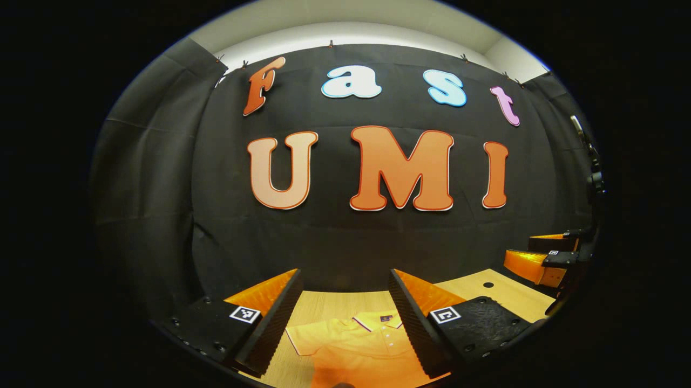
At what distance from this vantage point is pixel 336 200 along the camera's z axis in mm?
595

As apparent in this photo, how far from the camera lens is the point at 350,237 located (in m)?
0.60

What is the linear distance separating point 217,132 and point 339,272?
2.914ft

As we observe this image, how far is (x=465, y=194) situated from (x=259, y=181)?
81.2 centimetres

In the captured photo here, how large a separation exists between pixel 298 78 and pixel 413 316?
2.991ft

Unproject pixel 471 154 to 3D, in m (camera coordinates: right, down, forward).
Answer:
(0.515, -0.200, 0.544)

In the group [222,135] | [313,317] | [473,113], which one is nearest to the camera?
[313,317]

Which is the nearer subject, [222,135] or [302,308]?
[302,308]

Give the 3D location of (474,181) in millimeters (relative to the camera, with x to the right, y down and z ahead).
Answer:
(523, -72, 550)

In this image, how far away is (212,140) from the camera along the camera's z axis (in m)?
0.58

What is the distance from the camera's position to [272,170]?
2.026 feet

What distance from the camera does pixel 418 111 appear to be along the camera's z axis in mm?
562

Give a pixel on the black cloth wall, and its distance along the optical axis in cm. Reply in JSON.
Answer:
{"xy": [334, 237], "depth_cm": 59.9}

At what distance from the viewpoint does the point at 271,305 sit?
8.1cm

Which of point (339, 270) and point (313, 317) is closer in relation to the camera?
point (313, 317)

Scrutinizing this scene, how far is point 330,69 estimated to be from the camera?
1.909ft

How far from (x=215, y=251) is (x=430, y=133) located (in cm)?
104.9

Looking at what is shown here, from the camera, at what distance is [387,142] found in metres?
0.57

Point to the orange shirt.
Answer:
(356, 345)
